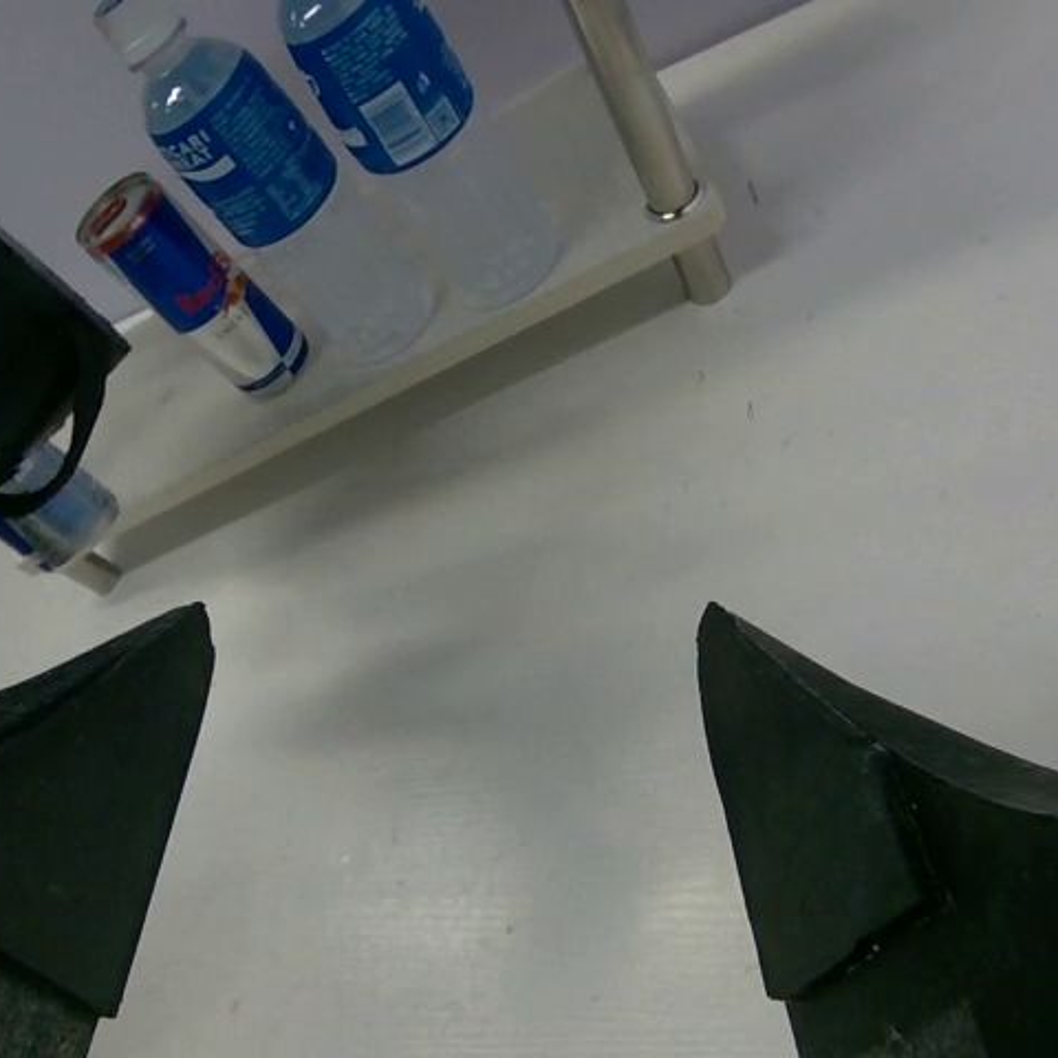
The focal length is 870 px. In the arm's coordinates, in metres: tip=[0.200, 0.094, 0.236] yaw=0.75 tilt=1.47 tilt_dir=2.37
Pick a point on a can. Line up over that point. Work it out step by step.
Can: at (137, 232)
Going straight down, the gripper lands at: (776, 879)
Error right in the image ≈ -0.219 m
Error up in the image ≈ 0.294 m
Image right, in the arm's axes = (cos(yaw), sin(yaw)) = (cos(0.75), sin(0.75)) = (0.732, 0.682)
Image up, in the arm's axes = (-sin(yaw), cos(yaw)) = (-0.682, 0.732)
Move = error right * image right + error up * image up = -0.219 * (0.732, 0.682) + 0.294 * (-0.682, 0.732) = (-0.361, 0.066) m
Goal = tip + move = (0.200, 0.094) + (-0.361, 0.066) = (-0.161, 0.160) m
Distance to move = sqrt((-0.361)^2 + 0.066^2) = 0.367 m
Lined up before the move (within 0.02 m)? 0.367 >= 0.02, so no
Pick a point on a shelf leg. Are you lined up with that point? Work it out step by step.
Shelf leg: at (607, 34)
Going straight down, the gripper lands at: (776, 879)
Error right in the image ≈ 0.024 m, after correcting for the viewing angle (in raw pixels, the point is left of the landing spot)
Error up in the image ≈ 0.307 m
Image right, in the arm's axes = (cos(yaw), sin(yaw)) = (cos(0.75), sin(0.75)) = (0.732, 0.682)
Image up, in the arm's axes = (-sin(yaw), cos(yaw)) = (-0.682, 0.732)
Move = error right * image right + error up * image up = 0.024 * (0.732, 0.682) + 0.307 * (-0.682, 0.732) = (-0.192, 0.241) m
Goal = tip + move = (0.200, 0.094) + (-0.192, 0.241) = (0.008, 0.335) m
Distance to move = sqrt((-0.192)^2 + 0.241^2) = 0.308 m
Lined up (within 0.02 m)? 0.308 >= 0.02, so no
